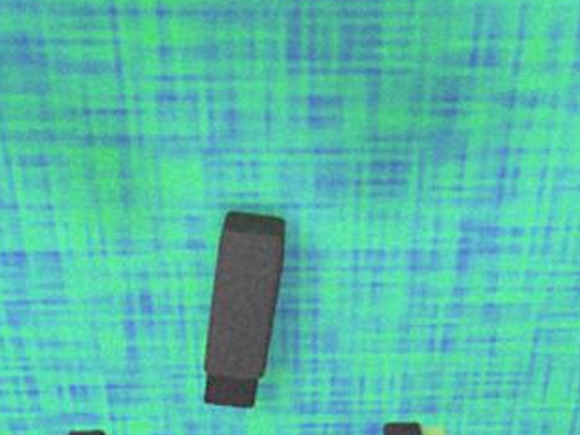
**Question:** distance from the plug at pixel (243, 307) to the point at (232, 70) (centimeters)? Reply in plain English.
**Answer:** My estimate is 5.1 centimeters.

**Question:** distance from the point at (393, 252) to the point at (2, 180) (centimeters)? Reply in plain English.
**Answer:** My estimate is 8.4 centimeters.

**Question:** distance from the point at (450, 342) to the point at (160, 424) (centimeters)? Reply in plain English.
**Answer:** My estimate is 7.4 centimeters.

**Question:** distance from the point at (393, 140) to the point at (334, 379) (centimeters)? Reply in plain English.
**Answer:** My estimate is 6.4 centimeters.

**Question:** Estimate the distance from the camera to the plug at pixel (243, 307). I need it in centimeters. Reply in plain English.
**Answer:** It's about 18.9 centimeters away.

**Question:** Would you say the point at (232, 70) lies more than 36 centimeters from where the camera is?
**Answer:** No

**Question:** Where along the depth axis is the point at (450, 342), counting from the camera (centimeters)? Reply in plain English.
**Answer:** 20.6 centimeters.

